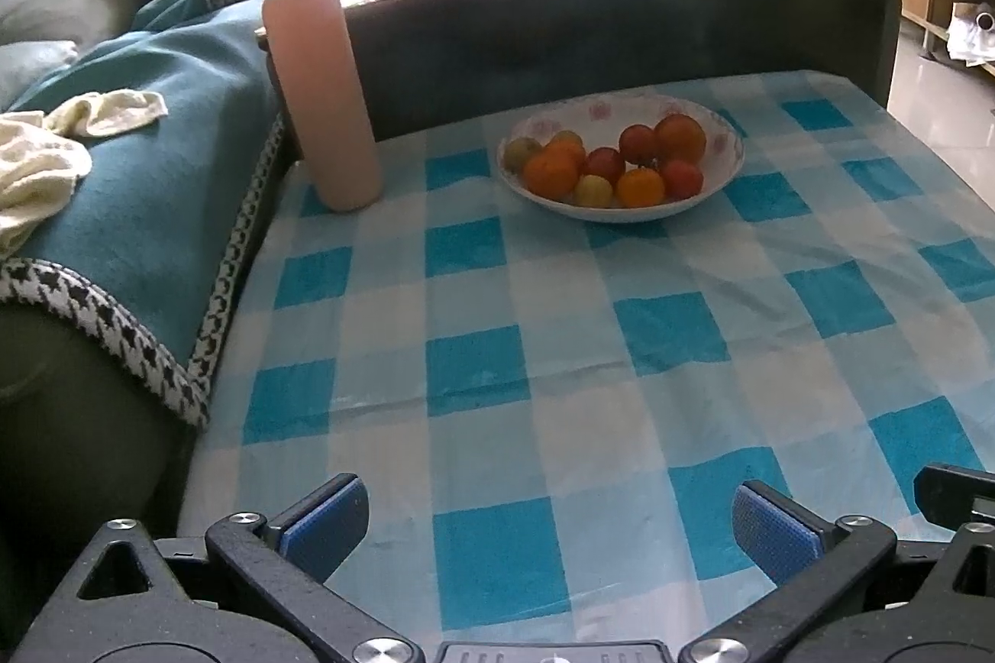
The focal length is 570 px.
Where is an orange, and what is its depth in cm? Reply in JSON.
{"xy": [638, 187], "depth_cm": 36.6}
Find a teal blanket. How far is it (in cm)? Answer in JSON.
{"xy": [142, 259], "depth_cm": 25.6}
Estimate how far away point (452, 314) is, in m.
0.343
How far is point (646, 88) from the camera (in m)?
0.502
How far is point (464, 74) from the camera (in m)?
0.473
